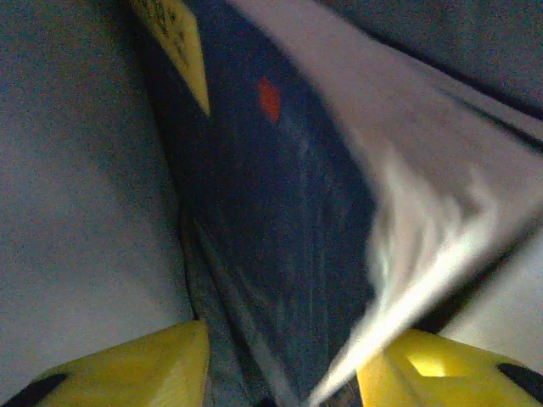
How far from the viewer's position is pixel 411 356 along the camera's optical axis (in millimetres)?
70

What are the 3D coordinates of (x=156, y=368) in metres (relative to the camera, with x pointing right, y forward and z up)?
(-0.024, 0.066, -0.033)

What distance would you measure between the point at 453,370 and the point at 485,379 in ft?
0.03

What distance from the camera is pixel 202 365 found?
0.287ft

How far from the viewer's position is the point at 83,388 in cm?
6.0

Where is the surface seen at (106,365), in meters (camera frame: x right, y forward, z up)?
(-0.035, 0.069, -0.034)

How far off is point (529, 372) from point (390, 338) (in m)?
0.03

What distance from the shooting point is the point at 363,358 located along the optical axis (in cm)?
8.2

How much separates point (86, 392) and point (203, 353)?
1.33 inches

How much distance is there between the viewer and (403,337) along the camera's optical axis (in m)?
0.07

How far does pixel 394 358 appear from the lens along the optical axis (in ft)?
0.22

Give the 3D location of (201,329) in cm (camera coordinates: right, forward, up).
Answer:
(-1.9, 8.7, -3.3)

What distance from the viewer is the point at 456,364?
6.7 cm

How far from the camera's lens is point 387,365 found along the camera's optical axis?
66 mm

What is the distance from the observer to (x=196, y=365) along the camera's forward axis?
0.268 feet
